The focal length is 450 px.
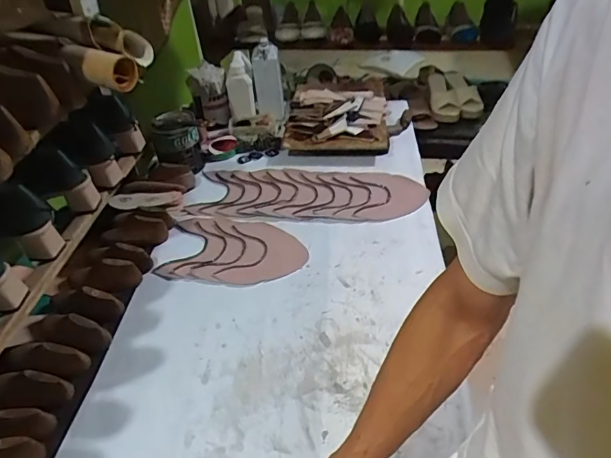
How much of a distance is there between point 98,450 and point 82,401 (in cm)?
9.6

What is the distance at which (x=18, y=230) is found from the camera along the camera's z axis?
0.713 meters

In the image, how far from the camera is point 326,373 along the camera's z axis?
2.281 ft

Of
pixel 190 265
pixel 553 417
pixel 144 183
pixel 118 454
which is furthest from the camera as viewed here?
pixel 144 183

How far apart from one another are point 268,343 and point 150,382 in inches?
7.50

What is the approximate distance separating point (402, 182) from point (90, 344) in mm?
721

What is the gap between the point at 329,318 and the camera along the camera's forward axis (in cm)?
77.1

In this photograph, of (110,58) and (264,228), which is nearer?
(110,58)

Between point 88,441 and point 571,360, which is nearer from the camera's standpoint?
point 571,360

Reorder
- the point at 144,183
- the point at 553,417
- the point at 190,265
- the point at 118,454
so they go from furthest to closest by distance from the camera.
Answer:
1. the point at 144,183
2. the point at 190,265
3. the point at 118,454
4. the point at 553,417

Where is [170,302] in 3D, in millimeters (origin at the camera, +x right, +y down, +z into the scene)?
(-241, 132, 803)

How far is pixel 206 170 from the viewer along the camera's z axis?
1108mm

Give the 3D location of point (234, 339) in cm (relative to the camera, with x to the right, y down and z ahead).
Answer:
(-11.9, 18.4, 75.3)

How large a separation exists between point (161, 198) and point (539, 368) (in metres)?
0.896

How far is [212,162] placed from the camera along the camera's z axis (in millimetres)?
1137

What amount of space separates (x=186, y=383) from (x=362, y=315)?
30.6 cm

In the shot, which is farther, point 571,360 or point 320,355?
point 320,355

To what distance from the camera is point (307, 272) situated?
851 mm

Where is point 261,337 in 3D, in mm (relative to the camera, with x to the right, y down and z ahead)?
(-74, 183, 754)

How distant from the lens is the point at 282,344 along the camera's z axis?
741mm

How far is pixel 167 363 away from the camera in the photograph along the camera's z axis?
28.19 inches

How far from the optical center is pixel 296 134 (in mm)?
1128

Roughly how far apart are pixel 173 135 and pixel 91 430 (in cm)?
63.0
